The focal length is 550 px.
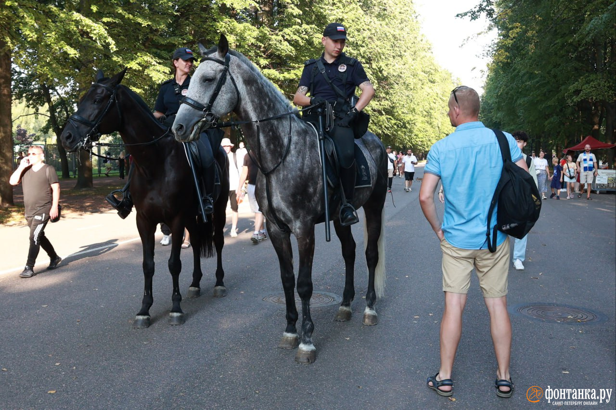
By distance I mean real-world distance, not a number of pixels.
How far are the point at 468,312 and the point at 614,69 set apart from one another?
2745 cm

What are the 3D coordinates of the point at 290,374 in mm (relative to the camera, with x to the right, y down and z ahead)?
(-145, 1399, 4516)

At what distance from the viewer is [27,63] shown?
577 inches

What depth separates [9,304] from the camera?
6543mm

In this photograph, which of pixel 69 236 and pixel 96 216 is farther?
pixel 96 216

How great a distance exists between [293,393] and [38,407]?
1.84 m

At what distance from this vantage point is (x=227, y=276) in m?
8.12

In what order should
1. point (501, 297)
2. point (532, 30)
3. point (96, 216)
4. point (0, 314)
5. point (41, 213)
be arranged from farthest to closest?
point (532, 30), point (96, 216), point (41, 213), point (0, 314), point (501, 297)

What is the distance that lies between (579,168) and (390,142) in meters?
18.6

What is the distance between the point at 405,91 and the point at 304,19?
12498 millimetres

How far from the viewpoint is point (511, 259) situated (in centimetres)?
968

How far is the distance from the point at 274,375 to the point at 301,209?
1.48m

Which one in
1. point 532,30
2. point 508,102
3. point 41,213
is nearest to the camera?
point 41,213

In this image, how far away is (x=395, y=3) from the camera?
36.6m

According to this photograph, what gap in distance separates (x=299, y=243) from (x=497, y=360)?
1.95 m

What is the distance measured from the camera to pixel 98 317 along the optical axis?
6.05 meters

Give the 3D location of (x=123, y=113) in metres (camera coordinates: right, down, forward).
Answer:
(-2.00, -1.00, 5.93)

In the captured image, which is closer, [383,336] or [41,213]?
[383,336]

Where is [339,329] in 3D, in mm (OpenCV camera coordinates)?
(320, 1289, 5637)

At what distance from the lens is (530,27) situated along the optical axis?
26.0m

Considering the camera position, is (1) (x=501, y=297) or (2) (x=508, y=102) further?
(2) (x=508, y=102)

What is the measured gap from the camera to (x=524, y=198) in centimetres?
385

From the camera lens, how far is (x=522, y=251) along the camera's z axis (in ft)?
29.1
